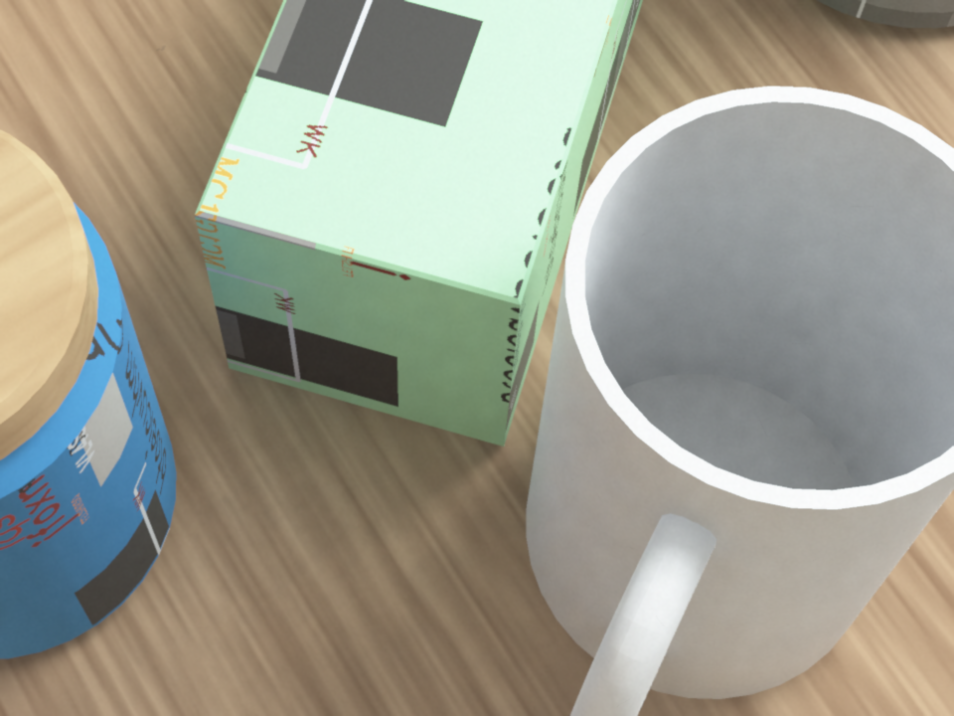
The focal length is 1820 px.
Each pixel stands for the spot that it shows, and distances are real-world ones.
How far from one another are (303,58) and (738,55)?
13.4 cm

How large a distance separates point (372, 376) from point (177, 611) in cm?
6.4

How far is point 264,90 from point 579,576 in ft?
0.368

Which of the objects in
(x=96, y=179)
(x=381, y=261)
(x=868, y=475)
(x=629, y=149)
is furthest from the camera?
(x=96, y=179)

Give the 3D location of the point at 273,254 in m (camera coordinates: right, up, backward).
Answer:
(-0.039, 0.020, -0.348)

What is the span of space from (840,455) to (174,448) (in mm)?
146

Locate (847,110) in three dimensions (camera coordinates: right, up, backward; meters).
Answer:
(0.062, 0.041, -0.305)

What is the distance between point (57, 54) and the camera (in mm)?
440

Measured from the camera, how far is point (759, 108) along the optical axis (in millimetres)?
306

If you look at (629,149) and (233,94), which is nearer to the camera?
(629,149)

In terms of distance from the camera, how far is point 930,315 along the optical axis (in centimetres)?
33.1

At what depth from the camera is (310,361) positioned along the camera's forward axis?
38.9 cm

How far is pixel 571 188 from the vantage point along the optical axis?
386 millimetres

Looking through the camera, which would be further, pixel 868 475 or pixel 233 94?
pixel 233 94

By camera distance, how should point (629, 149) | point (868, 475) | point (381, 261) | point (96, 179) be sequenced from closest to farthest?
point (629, 149)
point (381, 261)
point (868, 475)
point (96, 179)

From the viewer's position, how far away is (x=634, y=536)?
0.311 meters

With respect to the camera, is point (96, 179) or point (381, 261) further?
point (96, 179)

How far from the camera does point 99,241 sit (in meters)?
0.322

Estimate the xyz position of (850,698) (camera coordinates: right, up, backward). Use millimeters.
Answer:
(78, -71, -379)

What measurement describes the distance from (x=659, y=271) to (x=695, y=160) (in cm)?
4.1

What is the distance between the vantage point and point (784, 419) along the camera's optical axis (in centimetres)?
40.1

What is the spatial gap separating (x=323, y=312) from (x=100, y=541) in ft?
0.207

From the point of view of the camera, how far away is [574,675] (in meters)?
0.379
